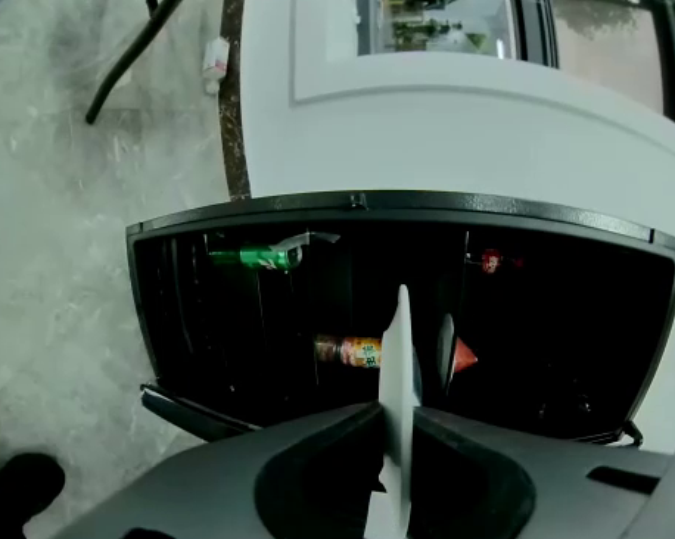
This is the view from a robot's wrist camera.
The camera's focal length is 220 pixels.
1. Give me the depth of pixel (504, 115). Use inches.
15 in
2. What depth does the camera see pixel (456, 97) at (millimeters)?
420 mm
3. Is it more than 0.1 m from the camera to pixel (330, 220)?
Yes
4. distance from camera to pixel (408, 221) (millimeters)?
224 mm
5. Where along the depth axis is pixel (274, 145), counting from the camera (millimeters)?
612 mm
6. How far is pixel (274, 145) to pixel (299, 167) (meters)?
0.11 m
